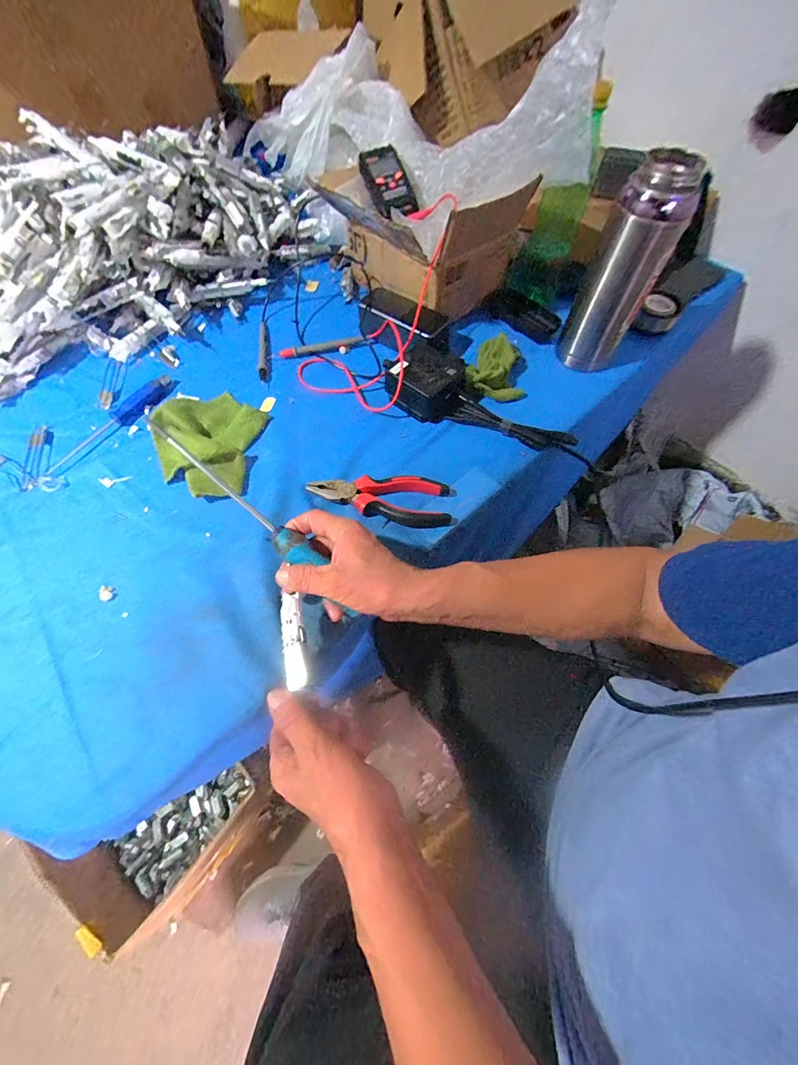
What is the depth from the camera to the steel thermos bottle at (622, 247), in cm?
47.7
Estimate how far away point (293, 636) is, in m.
0.336
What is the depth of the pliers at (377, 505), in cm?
44.4
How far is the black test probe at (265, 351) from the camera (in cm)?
56.9
